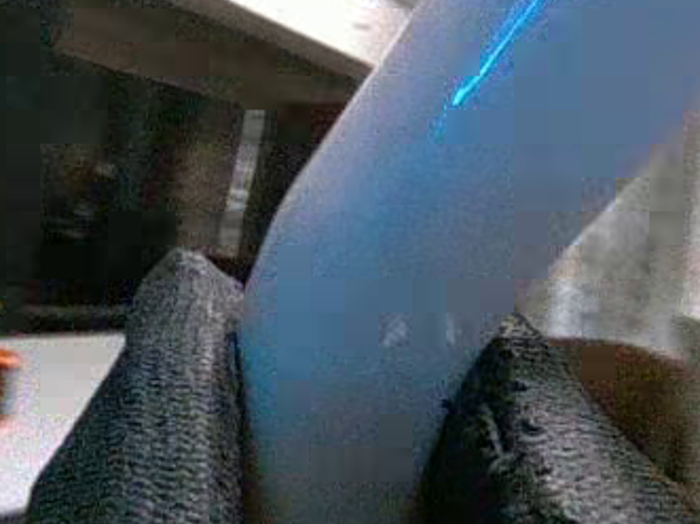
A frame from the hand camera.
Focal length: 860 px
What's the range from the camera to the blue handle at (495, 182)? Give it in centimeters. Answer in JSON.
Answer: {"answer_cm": 6.9}
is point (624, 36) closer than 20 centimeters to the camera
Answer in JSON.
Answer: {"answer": true}
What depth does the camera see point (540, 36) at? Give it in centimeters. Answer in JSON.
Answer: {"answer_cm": 6.7}
